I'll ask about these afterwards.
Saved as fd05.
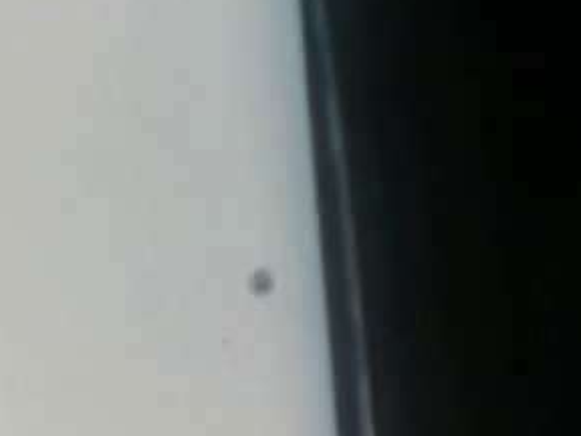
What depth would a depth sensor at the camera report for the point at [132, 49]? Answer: About 16.7 cm
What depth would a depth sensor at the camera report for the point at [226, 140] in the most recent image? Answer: About 16.9 cm
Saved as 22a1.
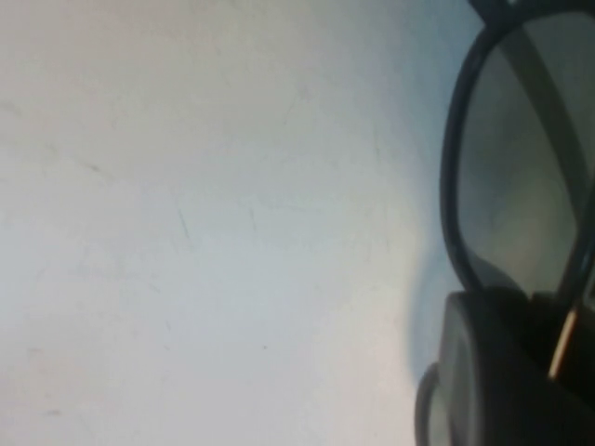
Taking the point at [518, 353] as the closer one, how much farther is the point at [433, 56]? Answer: About 4.9 cm
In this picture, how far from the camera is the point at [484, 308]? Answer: About 10.7 cm
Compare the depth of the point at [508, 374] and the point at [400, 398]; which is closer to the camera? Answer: The point at [508, 374]
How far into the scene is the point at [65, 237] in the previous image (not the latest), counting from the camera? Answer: About 17.1 cm
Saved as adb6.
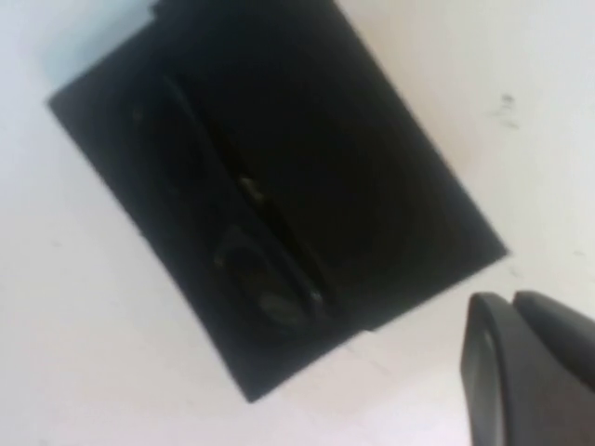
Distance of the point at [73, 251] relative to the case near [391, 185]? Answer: About 17.8 cm
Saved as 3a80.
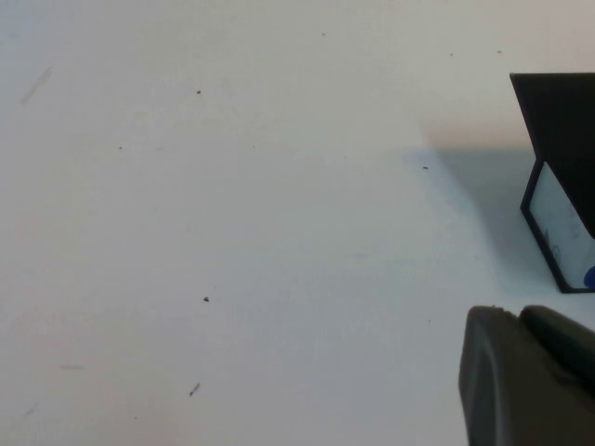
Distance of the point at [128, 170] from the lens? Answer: About 40.3 cm
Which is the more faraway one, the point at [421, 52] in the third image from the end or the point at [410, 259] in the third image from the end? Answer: The point at [410, 259] in the third image from the end
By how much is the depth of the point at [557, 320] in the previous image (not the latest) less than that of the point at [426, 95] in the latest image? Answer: 35.1 cm
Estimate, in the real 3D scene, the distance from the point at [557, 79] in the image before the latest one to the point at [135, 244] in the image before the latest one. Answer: About 23.0 cm
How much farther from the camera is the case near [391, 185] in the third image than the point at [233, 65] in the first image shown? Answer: 7.1 cm
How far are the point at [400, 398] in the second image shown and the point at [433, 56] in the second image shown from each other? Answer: About 11.0 cm
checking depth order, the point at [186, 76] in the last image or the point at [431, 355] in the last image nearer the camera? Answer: The point at [431, 355] in the last image
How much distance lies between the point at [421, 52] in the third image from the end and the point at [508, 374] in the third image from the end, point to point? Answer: About 8.8 cm
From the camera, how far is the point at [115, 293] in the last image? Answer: About 31.9 cm
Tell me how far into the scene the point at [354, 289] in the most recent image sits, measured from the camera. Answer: About 31.1 cm
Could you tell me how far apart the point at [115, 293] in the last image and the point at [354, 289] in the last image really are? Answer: About 13.5 cm
